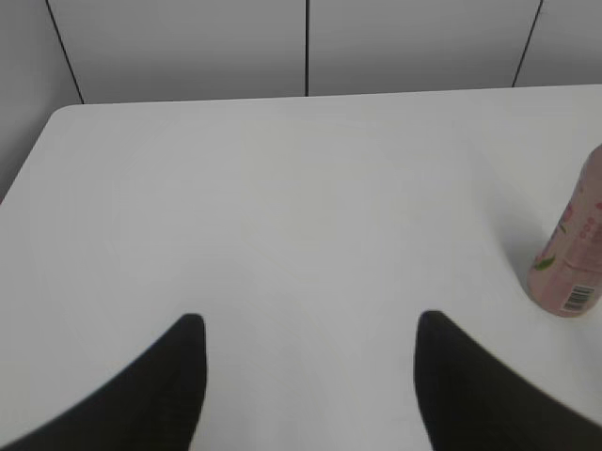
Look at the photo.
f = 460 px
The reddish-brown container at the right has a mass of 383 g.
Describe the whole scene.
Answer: A plain, light-coloured table fills most of the view, with grey panels separated by dark lines behind it. A pinkish-brown cylindrical container with a barcode is partly cut off at the right. Two dark, blurry gripper fingers reach in from the bottom.
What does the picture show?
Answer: A pale tabletop with a reddish-brown cylindrical container at the right edge and two dark gripper fingers in the foreground.
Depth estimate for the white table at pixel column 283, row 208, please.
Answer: 53.0 centimetres.
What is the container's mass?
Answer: The container's mass is 383 g.
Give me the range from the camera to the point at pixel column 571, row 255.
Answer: 38.0 centimetres.
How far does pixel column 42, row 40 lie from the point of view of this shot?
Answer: 66.4 centimetres.
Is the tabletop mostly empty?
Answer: Yes, most of the tabletop is bare.
